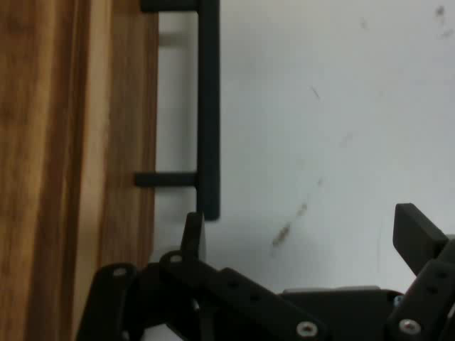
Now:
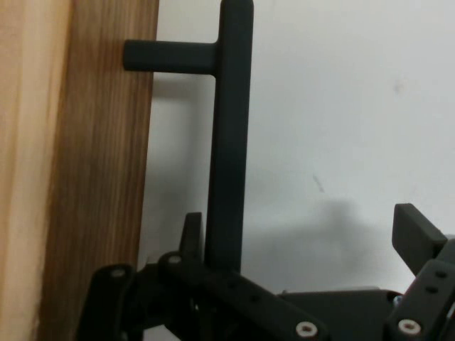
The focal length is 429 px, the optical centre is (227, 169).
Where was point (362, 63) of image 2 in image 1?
[339, 14]
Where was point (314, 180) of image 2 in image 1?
[311, 92]
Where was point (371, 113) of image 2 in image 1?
[347, 46]
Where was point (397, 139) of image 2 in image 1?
[366, 61]
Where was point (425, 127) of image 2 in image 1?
[384, 52]
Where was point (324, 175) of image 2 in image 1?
[318, 88]
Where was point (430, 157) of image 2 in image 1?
[389, 71]
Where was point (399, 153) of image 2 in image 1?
[367, 70]
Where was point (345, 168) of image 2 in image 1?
[332, 83]
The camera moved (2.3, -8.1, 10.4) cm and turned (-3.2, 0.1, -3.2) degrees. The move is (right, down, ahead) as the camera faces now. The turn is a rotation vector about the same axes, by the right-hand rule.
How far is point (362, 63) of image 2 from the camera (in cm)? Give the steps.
In image 1: (339, 14)
Lens distortion: small
Without the rotation = (339, 14) rotated by (3.2, -0.1, 3.2) degrees = (350, -7)
Parallax in y = -7 - 63 = -70 px
Pixels from centre = -7 - 169 = -176 px
Depth = (focal length * move down - pixels from centre * move ahead) / parallax = (429 * (-8.1) - (-176) * 10.4) / (-70) = (-3474.9 - (-1830.4)) / (-70) = -1644.5 / (-70) = 23.5 cm
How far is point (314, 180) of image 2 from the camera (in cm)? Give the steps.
In image 1: (311, 92)
Lens distortion: small
Without the rotation = (311, 92) rotated by (3.2, -0.1, 3.2) degrees = (316, 72)
Parallax in y = 72 - 180 = -108 px
Pixels from centre = 72 - 169 = -97 px
Depth = (focal length * move down - pixels from centre * move ahead) / parallax = (429 * (-8.1) - (-97) * 10.4) / (-108) = (-3474.9 - (-1008.8)) / (-108) = -2466.1 / (-108) = 22.8 cm
